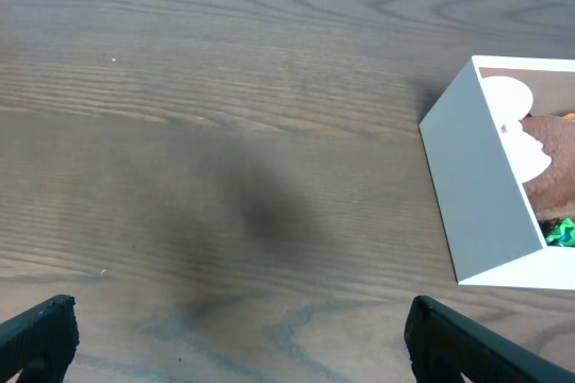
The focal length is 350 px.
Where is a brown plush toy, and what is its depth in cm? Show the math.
Location: (549, 189)
Edge pixels: (547, 116), (547, 219)
Apparent span = 219 - 116 = 103 px
Physical span: about 9.2 cm
Distance = focal length * physical span / apparent span = 350 * 9.2 / 103 = 31.3 cm
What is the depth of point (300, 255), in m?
0.327
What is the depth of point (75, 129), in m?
0.388
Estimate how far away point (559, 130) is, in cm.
29.2
